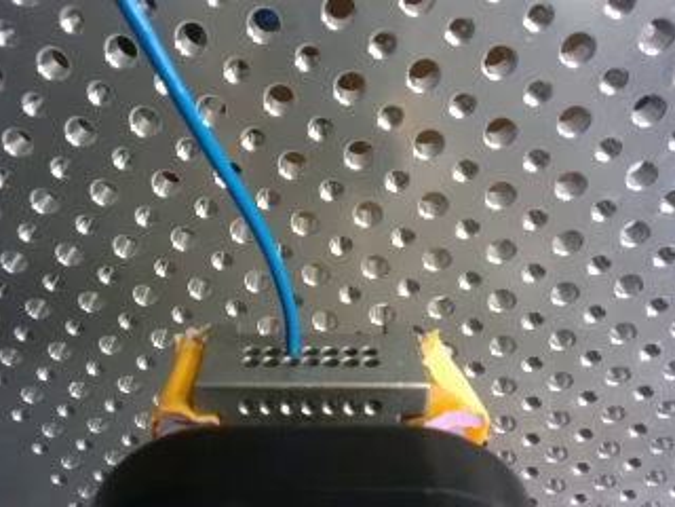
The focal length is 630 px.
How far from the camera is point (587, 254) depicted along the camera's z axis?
20.9 centimetres

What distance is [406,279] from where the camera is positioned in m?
0.22

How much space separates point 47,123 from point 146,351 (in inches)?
3.54

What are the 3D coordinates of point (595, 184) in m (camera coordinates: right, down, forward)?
(0.077, -0.020, 0.196)

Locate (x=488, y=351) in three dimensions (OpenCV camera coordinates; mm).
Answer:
(54, 35, 231)

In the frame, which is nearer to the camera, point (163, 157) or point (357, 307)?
point (163, 157)

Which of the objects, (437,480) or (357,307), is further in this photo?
(357,307)

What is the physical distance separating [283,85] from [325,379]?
9.9 cm

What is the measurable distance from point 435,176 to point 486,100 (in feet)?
0.09

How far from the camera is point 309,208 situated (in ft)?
0.65

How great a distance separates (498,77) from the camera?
17.9cm

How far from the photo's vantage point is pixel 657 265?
212 mm

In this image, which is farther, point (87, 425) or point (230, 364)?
point (87, 425)

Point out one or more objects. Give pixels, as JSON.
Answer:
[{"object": "thin blue cable", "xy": [258, 216]}]

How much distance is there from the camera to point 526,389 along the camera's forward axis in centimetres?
24.1

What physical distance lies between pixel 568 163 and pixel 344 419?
4.64 inches

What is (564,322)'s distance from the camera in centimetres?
22.4

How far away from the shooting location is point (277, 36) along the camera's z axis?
0.17 meters
